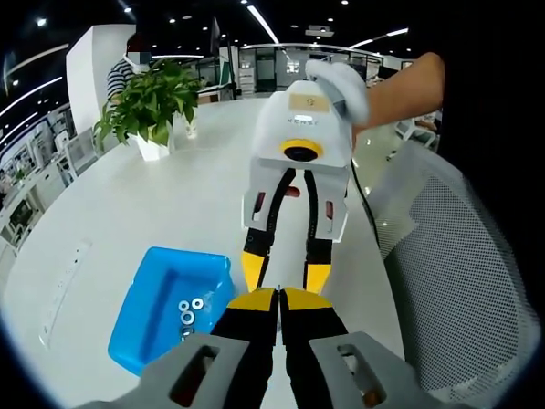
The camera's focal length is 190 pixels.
How far does the surface at x=429, y=203 sit from the surface at x=224, y=298? Reply in plain English. -> In the real scene, the surface at x=224, y=298 and the surface at x=429, y=203 are separated by 12.3 inches, point to point.
How much distance separates the camera from the surface at x=283, y=351? Reply in plain English. -> The estimated depth of the surface at x=283, y=351 from the camera is 6.6 inches.
Find the distance between the surface at x=258, y=66 and the surface at x=177, y=54. Reply in plain English. -> Between the surface at x=258, y=66 and the surface at x=177, y=54, the distance is 100.7 inches.
the depth at the surface at x=429, y=203? Reply in plain English. -> The surface at x=429, y=203 sits 8.7 inches from the camera.
What distance separates the surface at x=150, y=196 from the camera? Reply in plain English. -> The surface at x=150, y=196 has a depth from the camera of 16.2 inches.
What depth would a depth sensor at the camera report for the surface at x=406, y=325? Reply in plain English. -> Along the camera's viewing axis, the surface at x=406, y=325 is 7.0 inches out.
